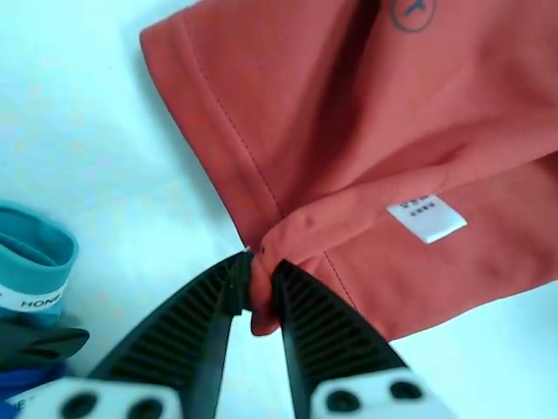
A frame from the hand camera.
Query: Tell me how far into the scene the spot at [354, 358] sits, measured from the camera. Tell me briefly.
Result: The camera is 8.7 centimetres from the spot at [354, 358].
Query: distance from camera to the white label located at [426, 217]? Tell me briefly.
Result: I'd say 14.7 centimetres.
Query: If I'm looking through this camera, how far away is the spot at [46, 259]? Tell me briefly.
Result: I'd say 15.8 centimetres.
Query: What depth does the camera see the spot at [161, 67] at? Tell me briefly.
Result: 13.4 centimetres.
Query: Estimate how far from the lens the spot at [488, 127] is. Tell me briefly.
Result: It's roughly 14.8 centimetres from the lens.
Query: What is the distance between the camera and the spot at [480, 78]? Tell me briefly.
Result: 14.4 centimetres, roughly.
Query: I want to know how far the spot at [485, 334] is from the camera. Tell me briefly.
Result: Approximately 18.6 centimetres.
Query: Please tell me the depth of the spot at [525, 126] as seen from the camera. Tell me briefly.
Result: 14.7 centimetres from the camera.
